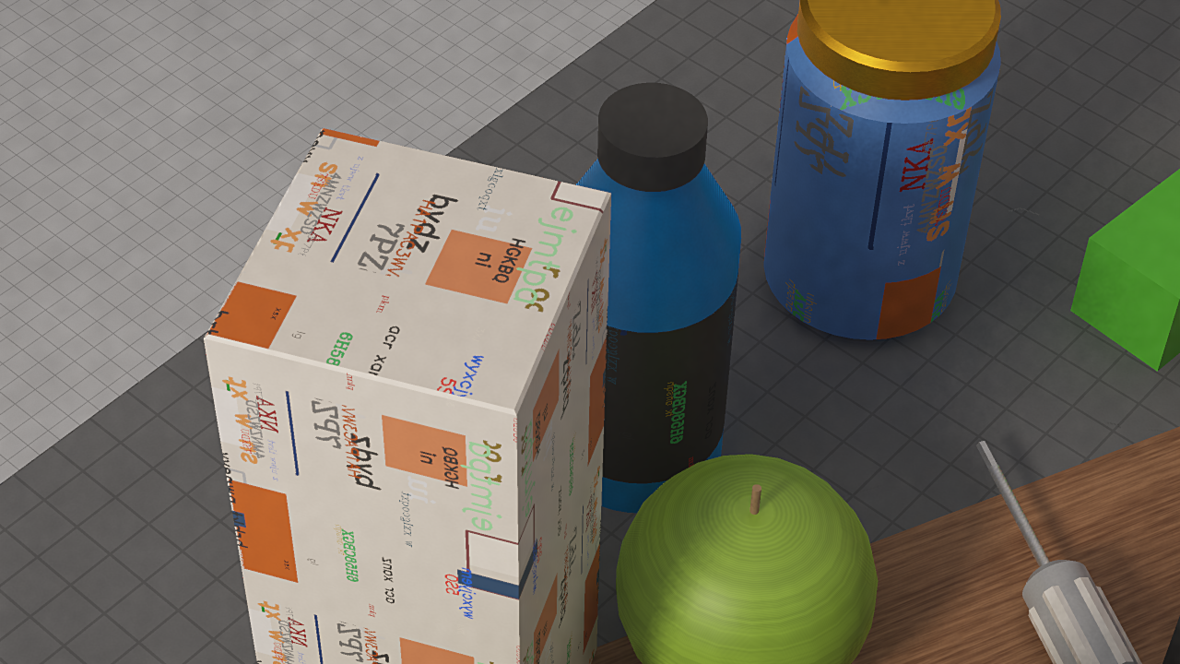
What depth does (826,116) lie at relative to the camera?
689mm

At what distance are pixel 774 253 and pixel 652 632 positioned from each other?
17.2 cm

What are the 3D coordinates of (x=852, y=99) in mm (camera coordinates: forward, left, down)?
(682, -78, -70)

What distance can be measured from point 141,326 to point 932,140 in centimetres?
106.0

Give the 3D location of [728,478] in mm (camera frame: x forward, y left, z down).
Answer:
(634, -39, 41)

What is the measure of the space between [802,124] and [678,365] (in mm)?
93

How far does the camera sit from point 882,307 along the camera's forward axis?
0.74 m

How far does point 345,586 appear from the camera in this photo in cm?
55.7

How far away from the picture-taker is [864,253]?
2.368 ft

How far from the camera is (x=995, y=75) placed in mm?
694

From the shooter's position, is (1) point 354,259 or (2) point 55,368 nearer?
(1) point 354,259

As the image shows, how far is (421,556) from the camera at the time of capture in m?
0.54

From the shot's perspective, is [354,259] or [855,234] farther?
[855,234]

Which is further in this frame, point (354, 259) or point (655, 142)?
point (655, 142)

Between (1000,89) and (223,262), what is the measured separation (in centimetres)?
95.6

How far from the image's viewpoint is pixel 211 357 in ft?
1.66

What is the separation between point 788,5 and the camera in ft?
2.87

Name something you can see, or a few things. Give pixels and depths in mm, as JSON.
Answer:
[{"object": "box", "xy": [418, 411], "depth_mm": 497}]
